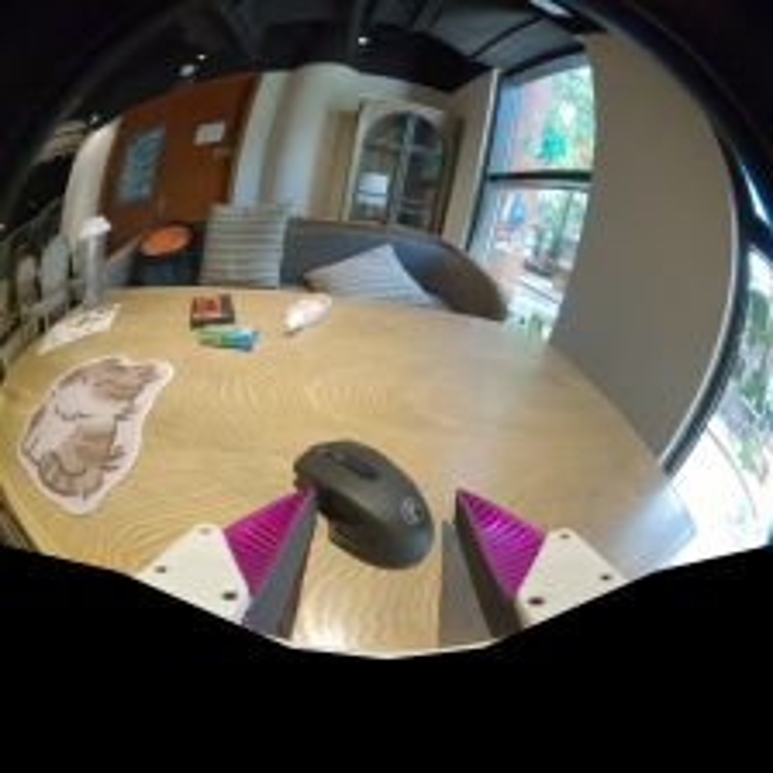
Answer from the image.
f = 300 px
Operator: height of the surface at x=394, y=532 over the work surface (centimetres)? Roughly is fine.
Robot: 3
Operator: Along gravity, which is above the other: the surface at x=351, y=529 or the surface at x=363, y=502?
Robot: surface at x=363, y=502
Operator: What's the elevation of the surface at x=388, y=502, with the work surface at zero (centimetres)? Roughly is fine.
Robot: 4
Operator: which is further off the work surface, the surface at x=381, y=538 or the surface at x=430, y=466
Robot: surface at x=381, y=538
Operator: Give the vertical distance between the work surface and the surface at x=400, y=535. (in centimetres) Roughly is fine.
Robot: 3
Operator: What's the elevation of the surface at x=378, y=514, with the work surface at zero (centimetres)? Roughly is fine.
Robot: 4
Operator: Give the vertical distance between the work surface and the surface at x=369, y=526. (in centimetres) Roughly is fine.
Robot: 3
